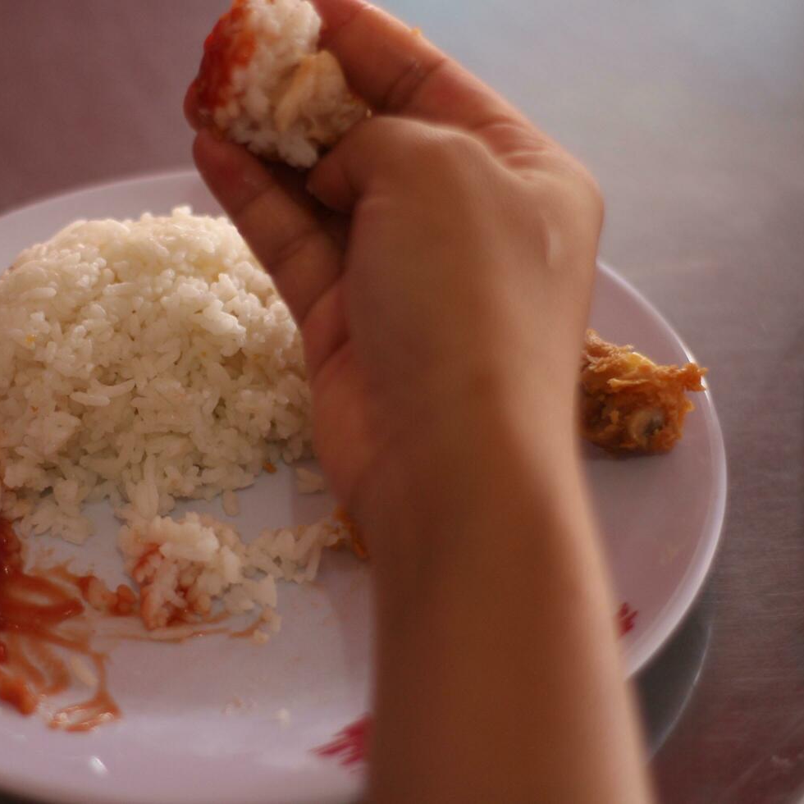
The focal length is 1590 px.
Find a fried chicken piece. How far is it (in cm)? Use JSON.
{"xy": [633, 398], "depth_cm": 39.5}
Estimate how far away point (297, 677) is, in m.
0.371
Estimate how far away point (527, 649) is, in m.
0.284
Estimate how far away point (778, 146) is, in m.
0.563
